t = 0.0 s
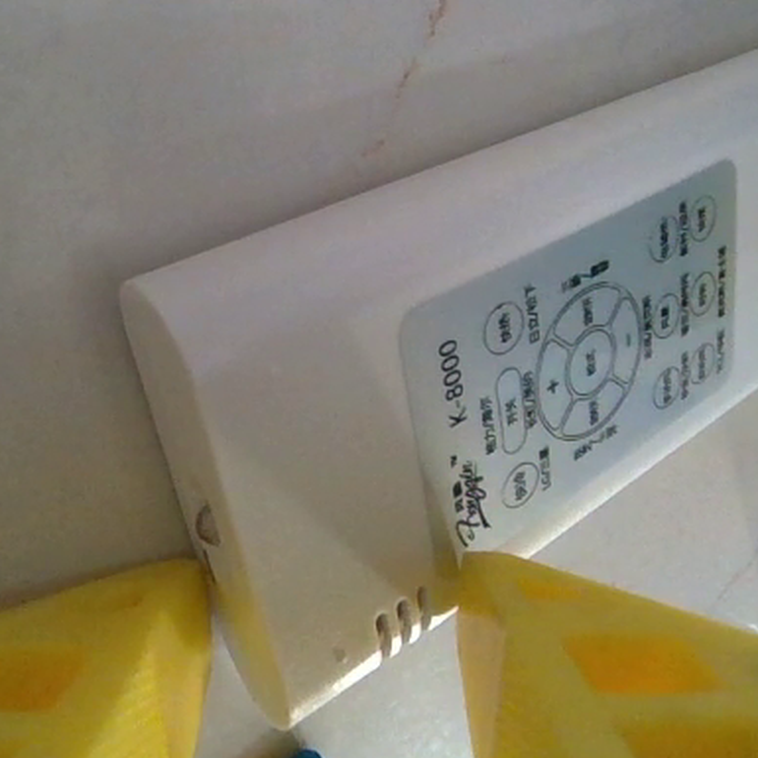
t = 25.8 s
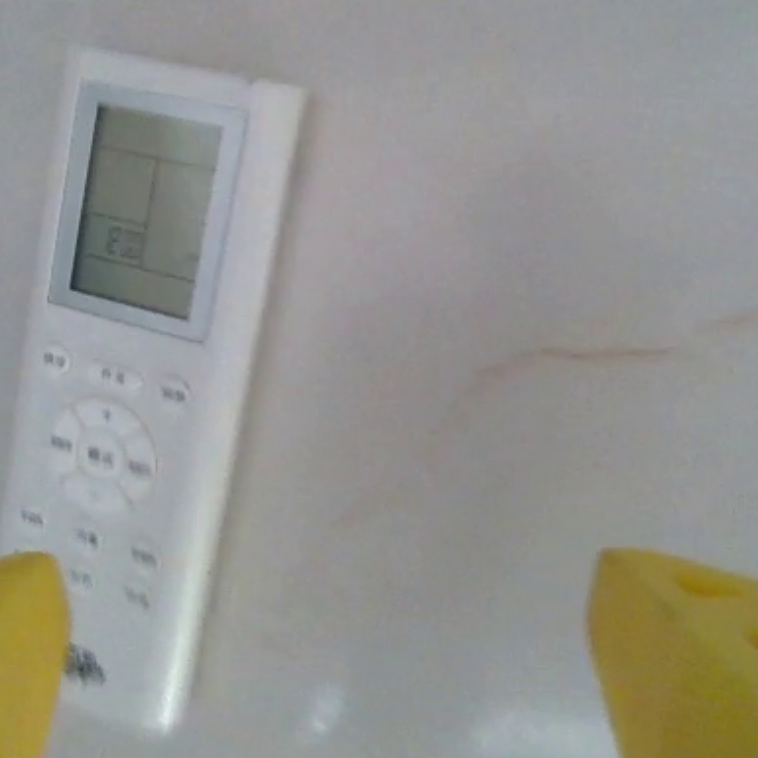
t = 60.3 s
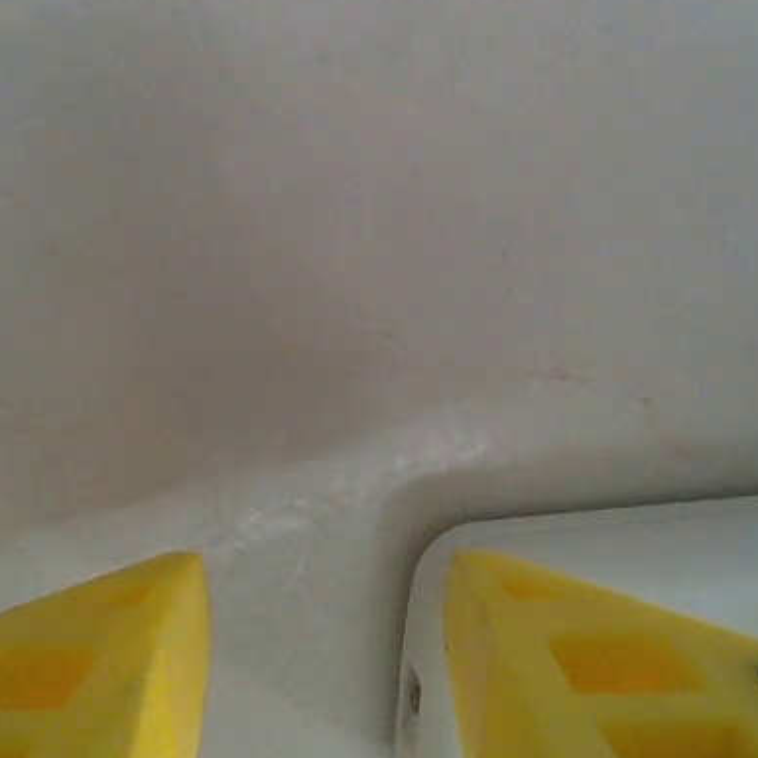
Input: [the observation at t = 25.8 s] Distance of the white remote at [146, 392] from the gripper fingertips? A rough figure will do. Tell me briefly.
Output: About 93 mm straight-line.
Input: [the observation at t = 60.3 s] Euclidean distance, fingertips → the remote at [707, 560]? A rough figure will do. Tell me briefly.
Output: Close to 66 mm.
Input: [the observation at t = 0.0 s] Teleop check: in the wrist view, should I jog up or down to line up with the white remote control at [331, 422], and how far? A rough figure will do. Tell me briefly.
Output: Estimate: 28 mm up.
